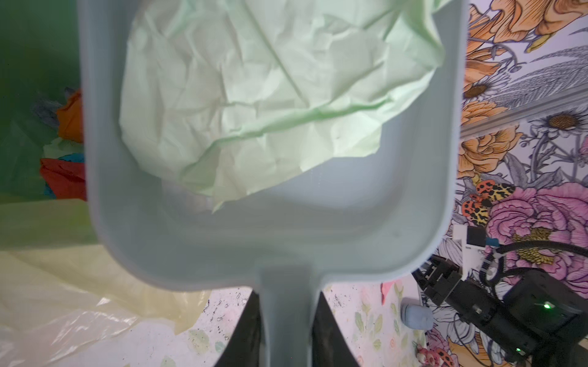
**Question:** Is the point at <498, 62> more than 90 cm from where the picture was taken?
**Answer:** No

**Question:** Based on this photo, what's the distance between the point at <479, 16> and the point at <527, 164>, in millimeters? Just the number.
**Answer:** 512

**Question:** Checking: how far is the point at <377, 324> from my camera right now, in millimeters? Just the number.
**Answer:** 571

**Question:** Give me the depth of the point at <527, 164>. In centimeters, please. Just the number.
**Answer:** 63.7

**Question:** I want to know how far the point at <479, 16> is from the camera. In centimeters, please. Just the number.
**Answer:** 39.6

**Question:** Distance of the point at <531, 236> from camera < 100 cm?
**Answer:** Yes

